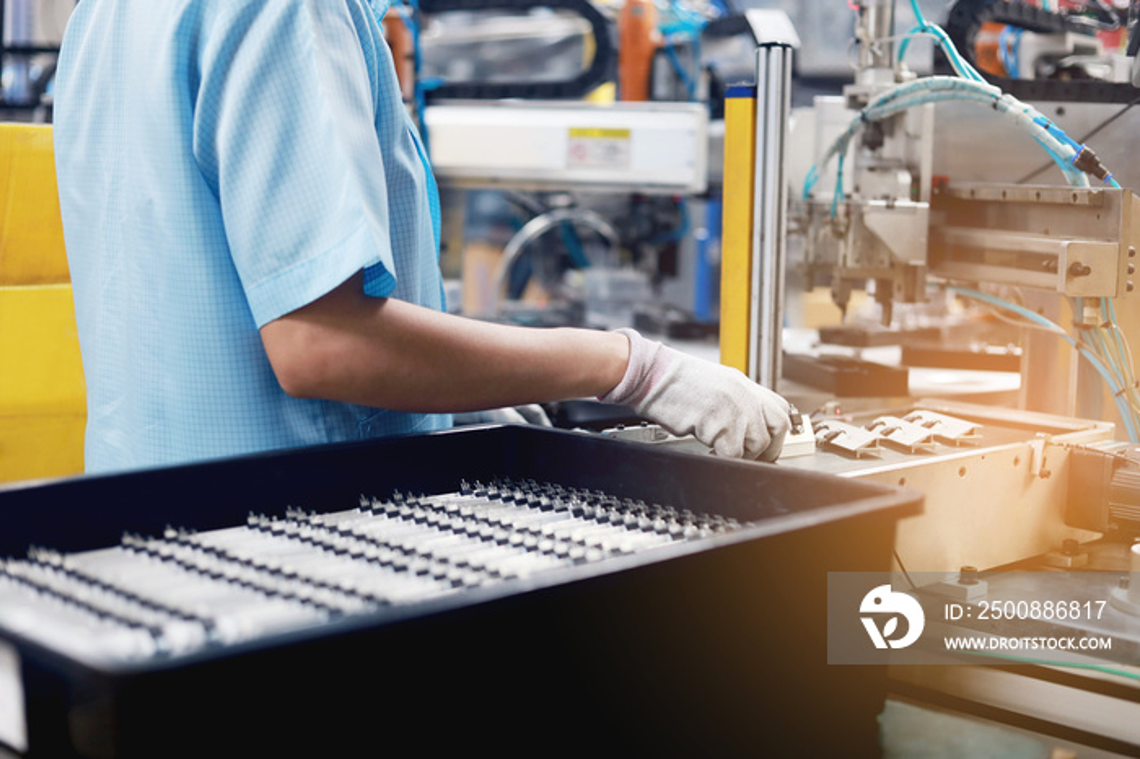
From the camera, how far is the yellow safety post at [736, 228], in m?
1.63 m

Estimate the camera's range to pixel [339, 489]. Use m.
1.19 m

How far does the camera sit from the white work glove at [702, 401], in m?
1.34 m

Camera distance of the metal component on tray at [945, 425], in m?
1.51 m

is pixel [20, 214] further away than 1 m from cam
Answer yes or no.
yes

